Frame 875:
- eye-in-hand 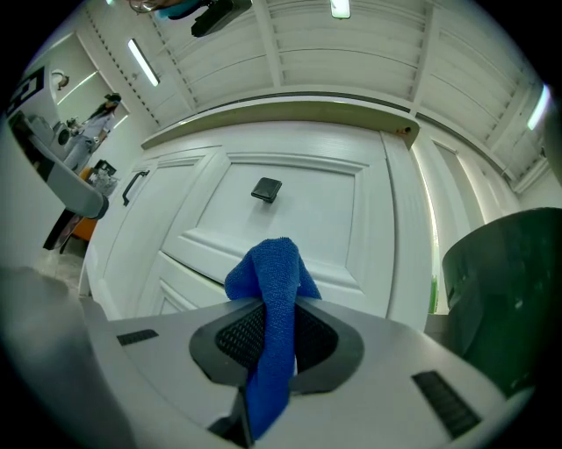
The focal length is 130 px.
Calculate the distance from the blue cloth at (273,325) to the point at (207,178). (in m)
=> The actual distance between the blue cloth at (273,325) and the point at (207,178) is close to 0.225 meters.
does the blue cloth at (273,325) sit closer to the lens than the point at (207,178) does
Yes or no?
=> yes
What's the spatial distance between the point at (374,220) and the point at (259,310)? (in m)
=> The Euclidean distance from the point at (374,220) to the point at (259,310) measures 0.143 meters.
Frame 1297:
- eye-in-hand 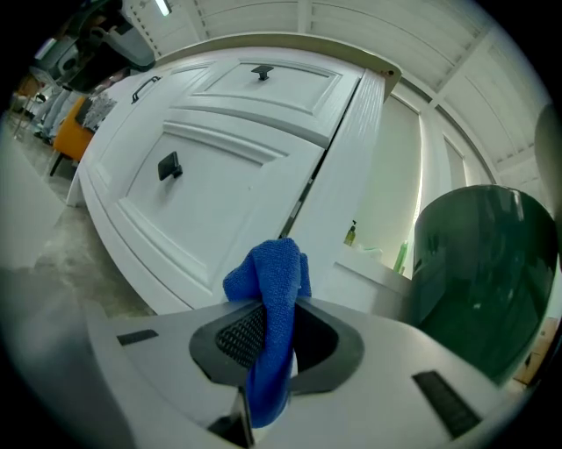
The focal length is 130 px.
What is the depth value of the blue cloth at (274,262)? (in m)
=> The distance between the lens and the blue cloth at (274,262) is 0.093 meters.
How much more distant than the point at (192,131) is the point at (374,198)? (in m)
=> From the camera, the point at (374,198) is more distant than the point at (192,131) by 0.645 meters.
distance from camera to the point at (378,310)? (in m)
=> From where the picture was taken, the point at (378,310) is about 0.548 meters away.
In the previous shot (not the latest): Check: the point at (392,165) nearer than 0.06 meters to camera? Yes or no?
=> no
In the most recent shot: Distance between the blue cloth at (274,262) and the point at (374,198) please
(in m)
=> Measured point to point, the blue cloth at (274,262) and the point at (374,198) are 0.971 meters apart.
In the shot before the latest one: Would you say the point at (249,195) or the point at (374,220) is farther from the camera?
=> Looking at the point at (249,195) and the point at (374,220), the one further back is the point at (249,195).
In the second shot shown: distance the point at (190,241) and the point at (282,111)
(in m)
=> Going straight from the point at (190,241) to the point at (282,111) covers 0.188 meters.
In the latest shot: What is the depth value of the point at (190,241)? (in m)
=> Seen from the camera, the point at (190,241) lies at a depth of 0.125 meters.
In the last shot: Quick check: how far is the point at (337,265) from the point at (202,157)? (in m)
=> The distance from the point at (337,265) to the point at (202,157) is 0.599 meters.
